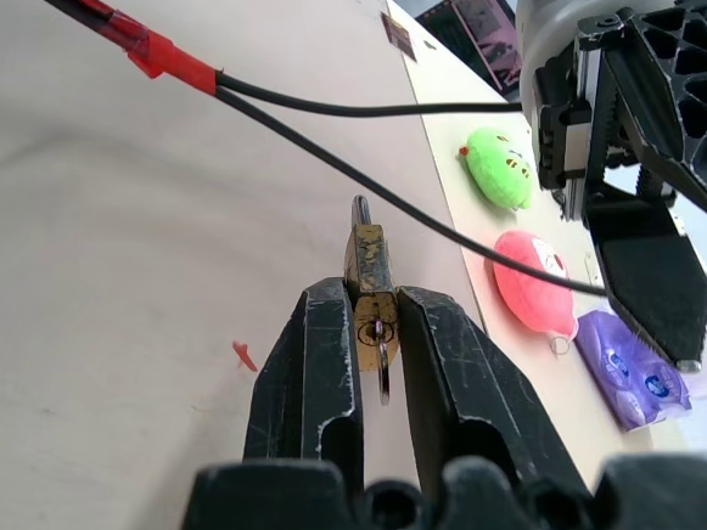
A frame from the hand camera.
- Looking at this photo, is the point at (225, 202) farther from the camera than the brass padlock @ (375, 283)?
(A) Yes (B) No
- (A) Yes
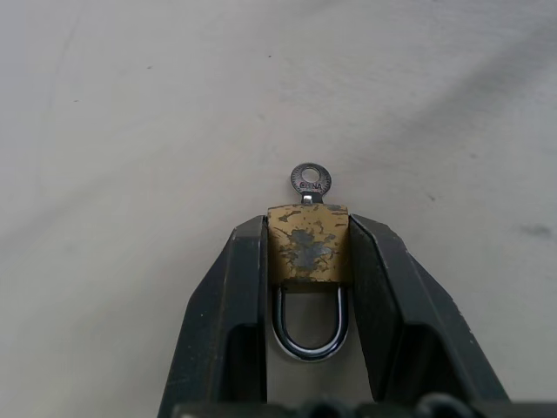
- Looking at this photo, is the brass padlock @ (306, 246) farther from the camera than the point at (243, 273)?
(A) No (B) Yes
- (B) Yes
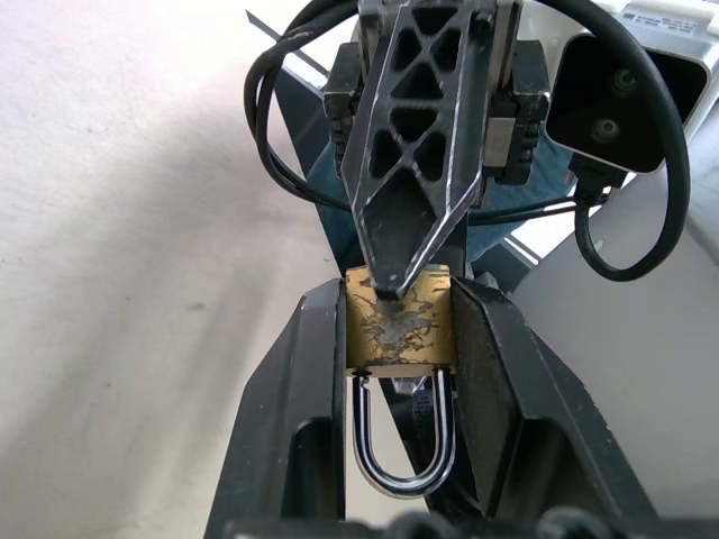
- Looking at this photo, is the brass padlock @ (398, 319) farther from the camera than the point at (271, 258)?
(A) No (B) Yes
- (A) No
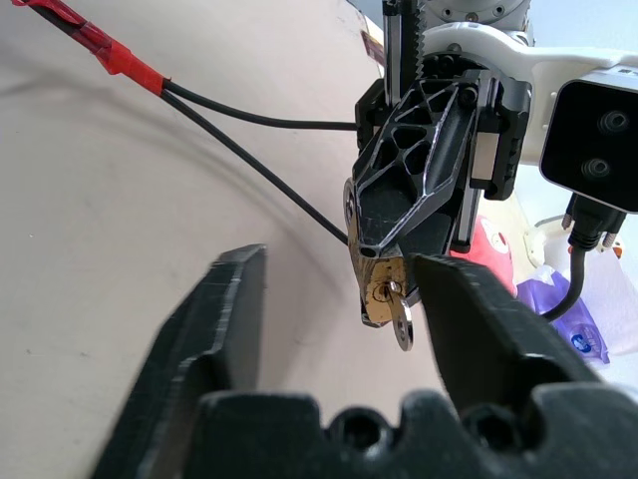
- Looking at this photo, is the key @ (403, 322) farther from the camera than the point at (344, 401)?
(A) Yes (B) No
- (B) No
